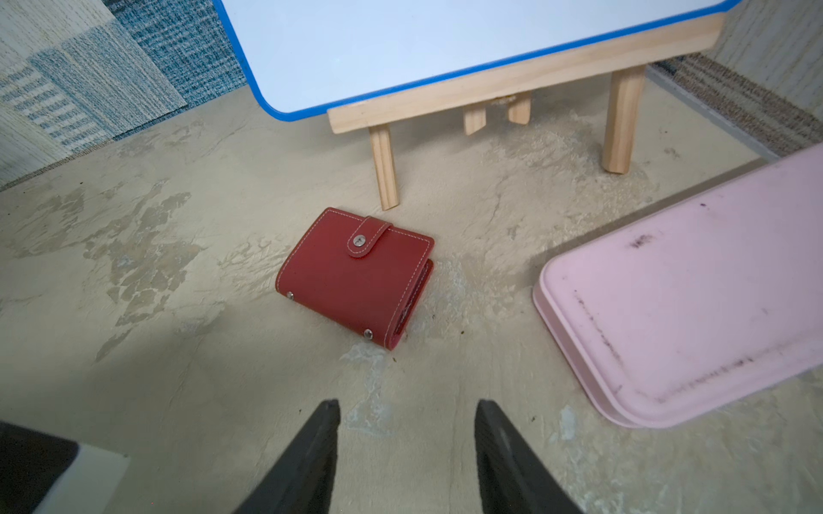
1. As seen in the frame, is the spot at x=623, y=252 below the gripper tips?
No.
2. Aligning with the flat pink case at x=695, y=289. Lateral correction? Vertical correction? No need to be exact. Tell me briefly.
Move 15 cm right and 1 cm up to align with the flat pink case at x=695, y=289.
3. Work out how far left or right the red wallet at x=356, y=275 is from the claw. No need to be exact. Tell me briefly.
4 cm left, approximately.
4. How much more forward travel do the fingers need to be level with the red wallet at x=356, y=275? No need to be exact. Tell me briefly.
About 12 cm.
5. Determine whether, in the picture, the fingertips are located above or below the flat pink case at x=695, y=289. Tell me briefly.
In the picture, the fingertips are below the flat pink case at x=695, y=289.
